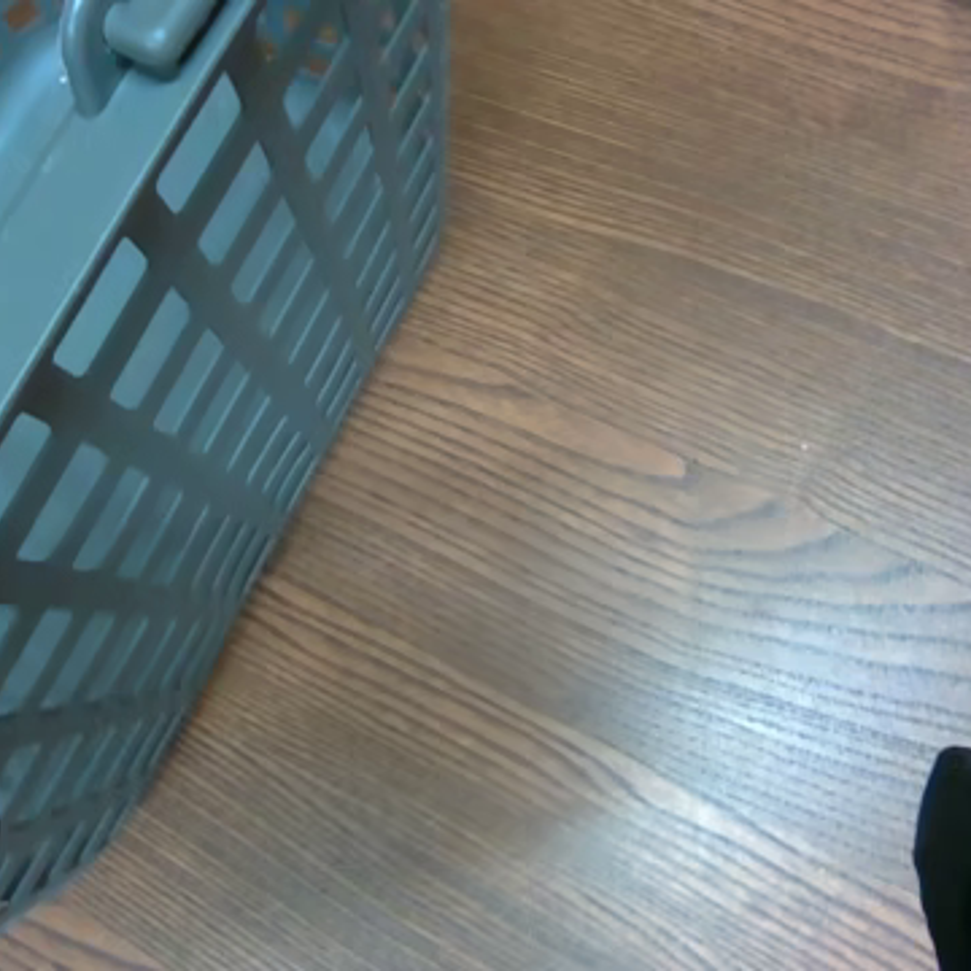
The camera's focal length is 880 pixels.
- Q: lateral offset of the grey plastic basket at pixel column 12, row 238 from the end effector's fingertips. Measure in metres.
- 0.064 m left.
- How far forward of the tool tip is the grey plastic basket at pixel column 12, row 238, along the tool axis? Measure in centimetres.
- Around 6.3 cm.
